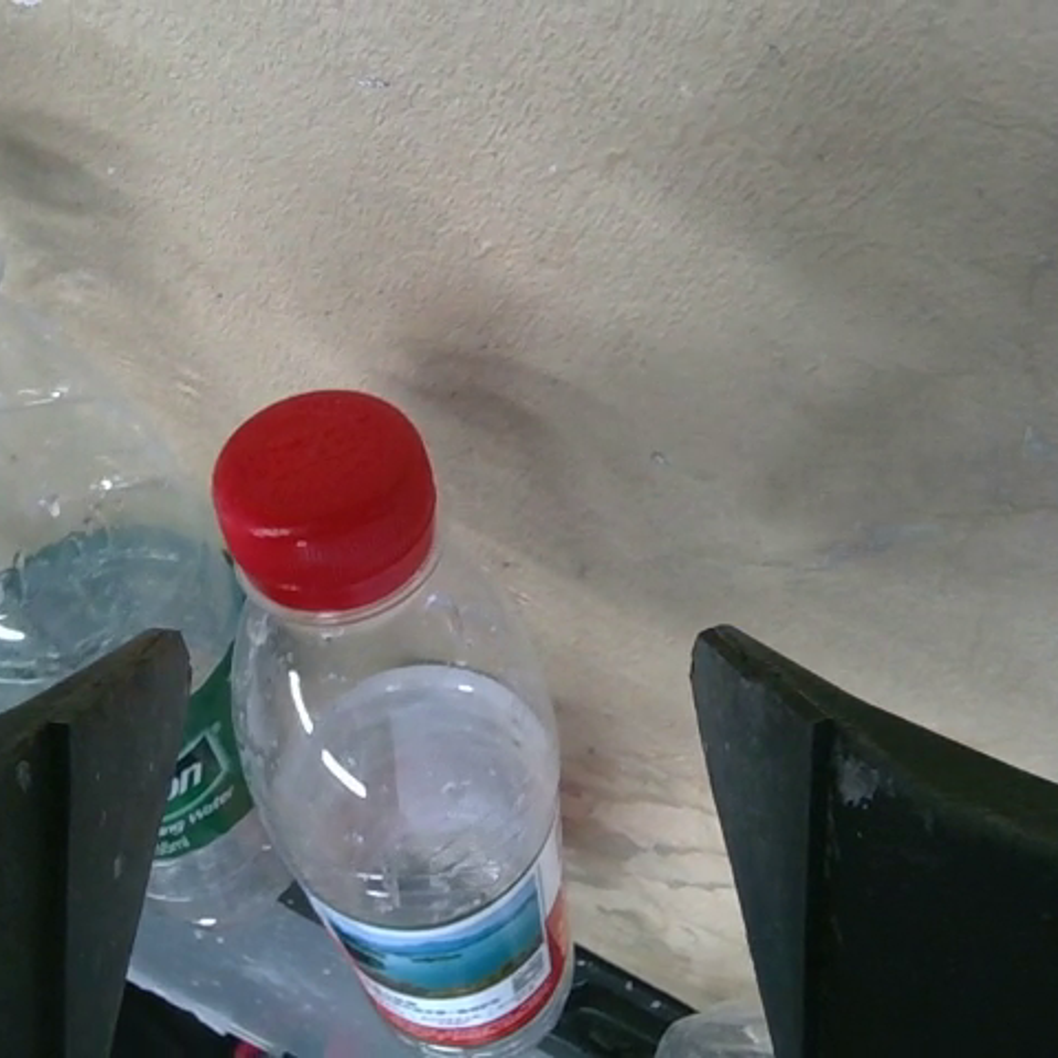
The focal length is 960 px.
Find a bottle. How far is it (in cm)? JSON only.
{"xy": [393, 710], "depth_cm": 16.7}
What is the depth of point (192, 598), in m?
0.207
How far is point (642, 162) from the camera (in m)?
0.120
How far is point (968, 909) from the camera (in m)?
0.071
